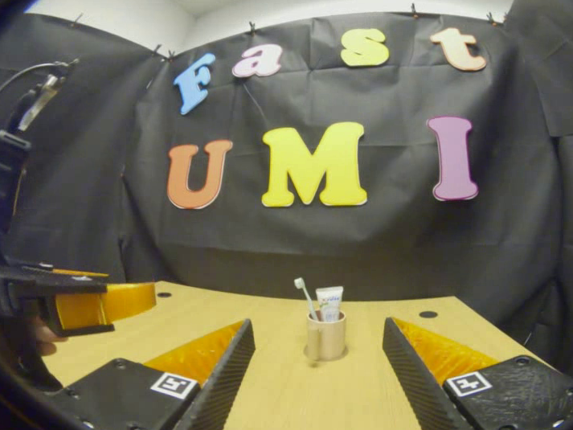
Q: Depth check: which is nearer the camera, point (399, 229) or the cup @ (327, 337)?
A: cup @ (327, 337)
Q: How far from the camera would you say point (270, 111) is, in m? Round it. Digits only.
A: 0.92
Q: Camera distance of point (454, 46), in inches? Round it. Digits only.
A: 26
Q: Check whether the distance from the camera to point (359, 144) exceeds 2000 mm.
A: No.
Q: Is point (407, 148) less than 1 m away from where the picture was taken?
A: Yes.
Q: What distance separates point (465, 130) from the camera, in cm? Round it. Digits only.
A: 64
